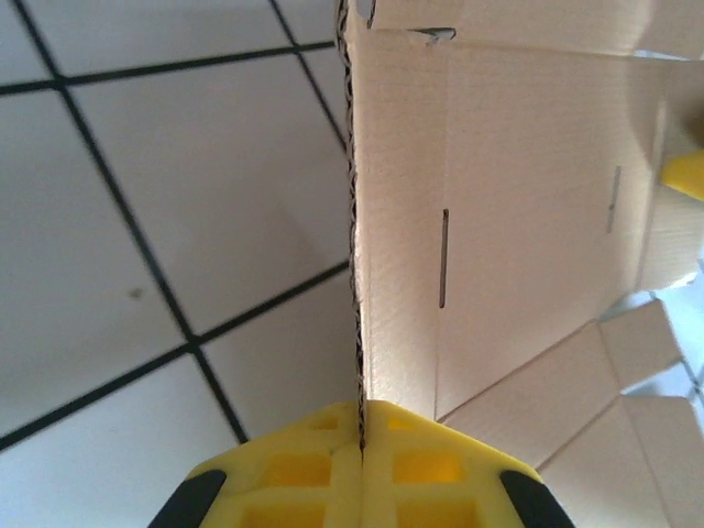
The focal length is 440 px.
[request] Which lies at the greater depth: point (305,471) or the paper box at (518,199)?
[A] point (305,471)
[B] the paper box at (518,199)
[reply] B
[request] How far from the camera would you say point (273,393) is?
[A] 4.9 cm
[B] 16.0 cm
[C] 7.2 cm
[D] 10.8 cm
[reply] B
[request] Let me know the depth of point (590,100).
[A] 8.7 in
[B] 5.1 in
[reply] A
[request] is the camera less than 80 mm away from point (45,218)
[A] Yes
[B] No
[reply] B
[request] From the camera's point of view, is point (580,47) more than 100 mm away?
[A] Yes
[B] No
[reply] A
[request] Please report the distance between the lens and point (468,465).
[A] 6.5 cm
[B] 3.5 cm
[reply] A
